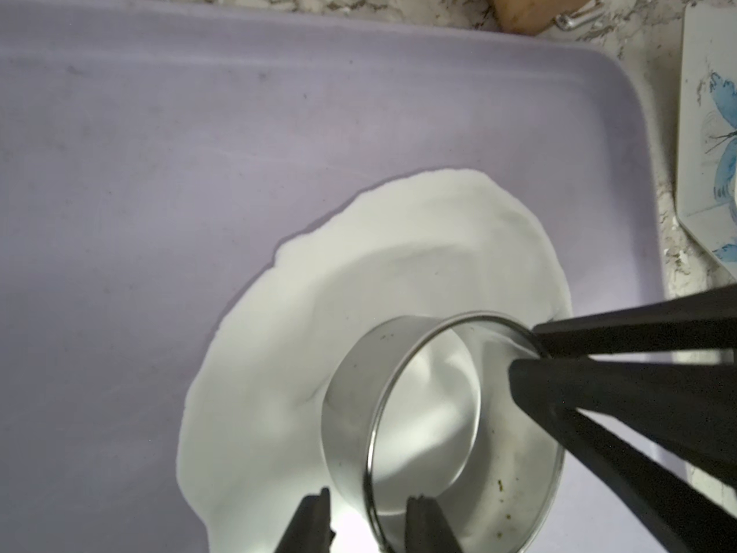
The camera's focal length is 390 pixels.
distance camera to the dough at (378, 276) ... 5.5 in.
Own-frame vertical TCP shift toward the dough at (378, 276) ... Up.
